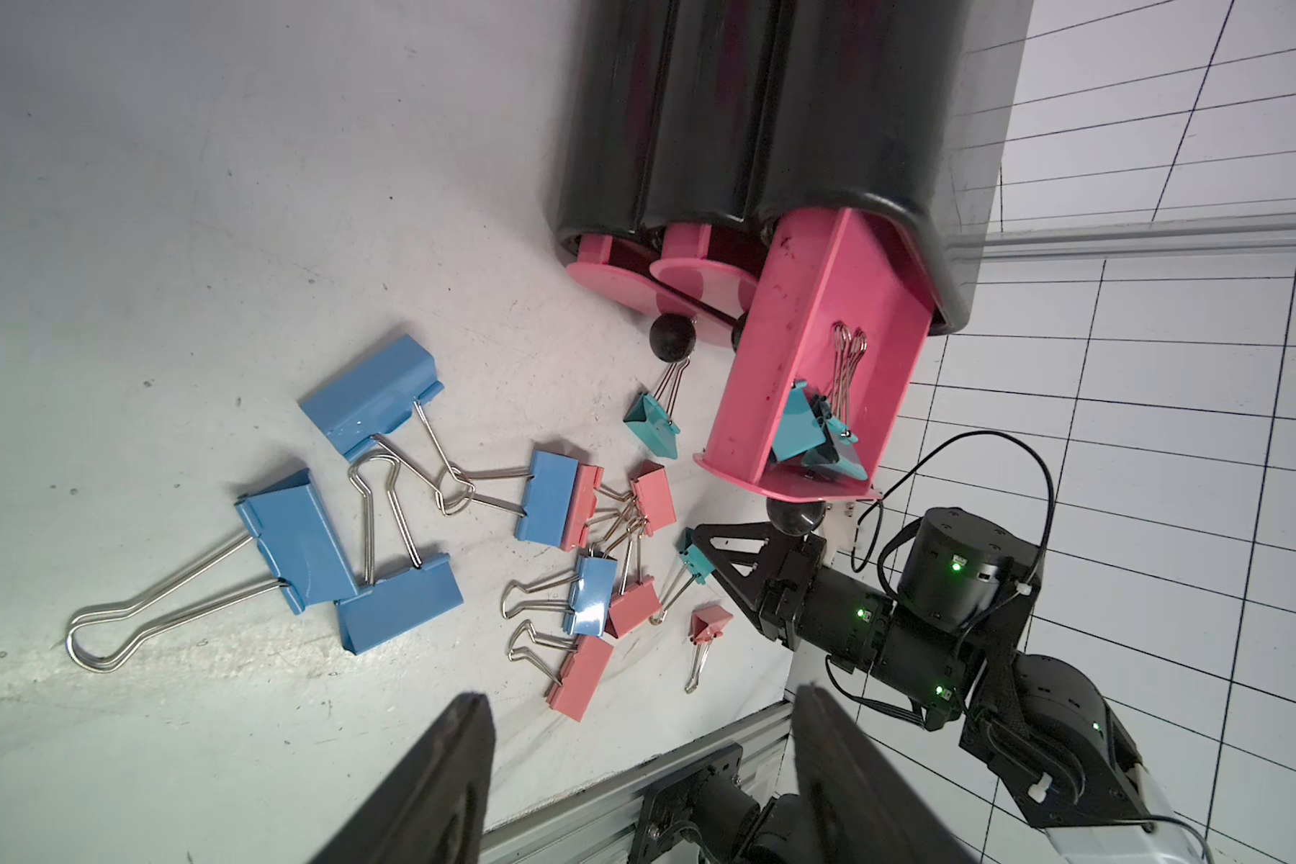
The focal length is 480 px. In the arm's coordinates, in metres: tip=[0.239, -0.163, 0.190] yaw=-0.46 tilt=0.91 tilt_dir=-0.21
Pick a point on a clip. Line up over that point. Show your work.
Clip: at (285, 514)
Going straight down, the gripper lands at: (314, 503)
Offset right in the picture ~ -0.009 m
Offset up in the picture ~ -0.003 m
Picture right, in the arm's axes = (cos(yaw), sin(yaw)) = (cos(-0.46), sin(-0.46)) = (0.896, -0.444)
Picture up, in the arm's axes = (-sin(yaw), cos(yaw)) = (0.444, 0.896)
Move = offset right * picture right + offset up * picture up = -0.009 * (0.896, -0.444) + (-0.003) * (0.444, 0.896) = (-0.009, 0.001) m
New position = tip + move = (0.239, -0.163) + (-0.009, 0.001) = (0.230, -0.162) m
Length of the move = sqrt((-0.009)**2 + 0.001**2) = 0.009 m
Lined up to begin with (within 0.02 m)? 0.009 < 0.02, so yes
